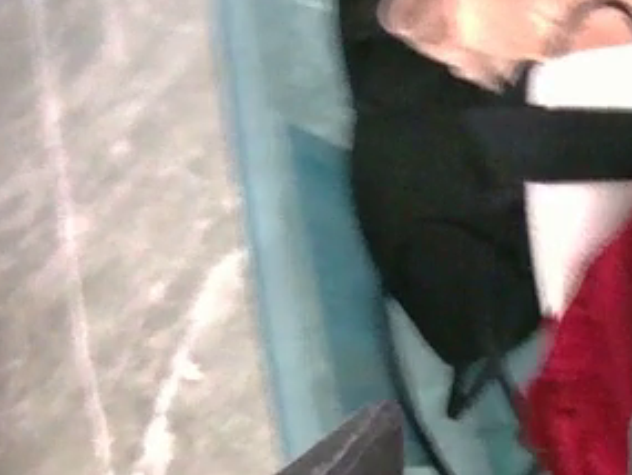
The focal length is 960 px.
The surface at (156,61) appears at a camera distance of 50cm.
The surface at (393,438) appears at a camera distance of 14cm.
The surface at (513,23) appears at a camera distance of 30cm.
